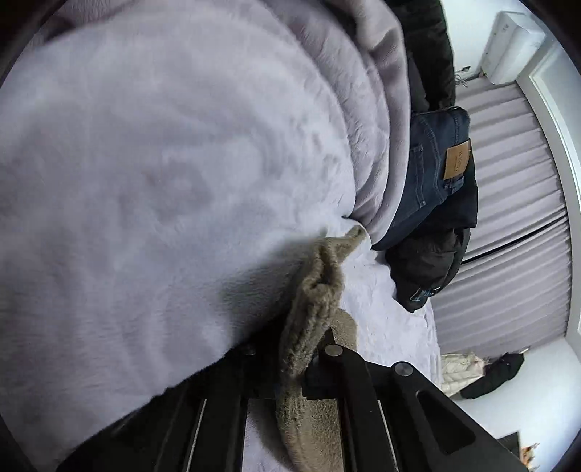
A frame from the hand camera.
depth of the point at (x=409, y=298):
498 mm.
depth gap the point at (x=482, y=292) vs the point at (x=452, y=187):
1049 mm.
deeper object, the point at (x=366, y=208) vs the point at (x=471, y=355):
The point at (x=471, y=355).
